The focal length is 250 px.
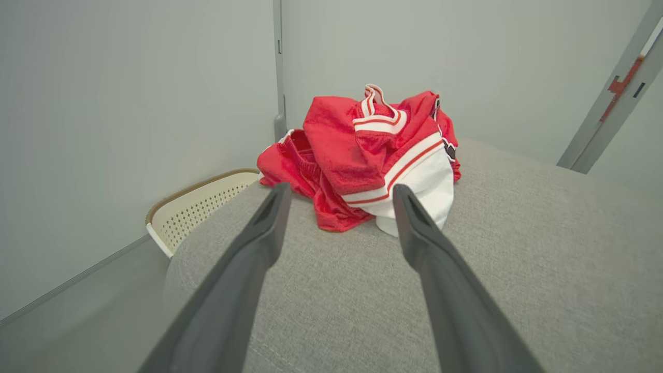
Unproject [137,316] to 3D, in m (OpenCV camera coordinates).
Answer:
(-0.414, 0.298, 0.520)

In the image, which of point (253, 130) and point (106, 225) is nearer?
point (106, 225)

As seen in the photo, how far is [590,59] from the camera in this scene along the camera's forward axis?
552mm

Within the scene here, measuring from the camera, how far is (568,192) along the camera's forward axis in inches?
13.59

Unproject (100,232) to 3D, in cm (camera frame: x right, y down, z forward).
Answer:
(-46.0, 11.1, 48.6)

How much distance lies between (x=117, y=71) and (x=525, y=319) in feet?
2.110

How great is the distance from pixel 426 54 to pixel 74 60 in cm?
77.9

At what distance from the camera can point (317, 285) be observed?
22.6 cm

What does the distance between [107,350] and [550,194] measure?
0.807 m

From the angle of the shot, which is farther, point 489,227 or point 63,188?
point 63,188

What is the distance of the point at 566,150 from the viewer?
2.153 feet

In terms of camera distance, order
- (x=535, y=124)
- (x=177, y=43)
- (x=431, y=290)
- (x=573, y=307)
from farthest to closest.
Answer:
(x=535, y=124) > (x=177, y=43) > (x=573, y=307) > (x=431, y=290)

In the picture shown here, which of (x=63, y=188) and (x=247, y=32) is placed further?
(x=247, y=32)

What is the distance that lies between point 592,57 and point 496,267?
654mm

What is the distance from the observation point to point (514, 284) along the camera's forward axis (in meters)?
0.225

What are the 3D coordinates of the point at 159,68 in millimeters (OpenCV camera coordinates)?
(-326, -208, 472)

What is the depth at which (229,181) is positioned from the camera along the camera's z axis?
27.35 inches

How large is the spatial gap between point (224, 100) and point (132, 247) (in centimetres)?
39.7

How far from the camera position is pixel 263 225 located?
8.1 cm

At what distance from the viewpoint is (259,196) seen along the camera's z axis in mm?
318

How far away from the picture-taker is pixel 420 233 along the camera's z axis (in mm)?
79

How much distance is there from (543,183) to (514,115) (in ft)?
1.365

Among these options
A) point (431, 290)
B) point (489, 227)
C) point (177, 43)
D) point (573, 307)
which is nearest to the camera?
point (431, 290)
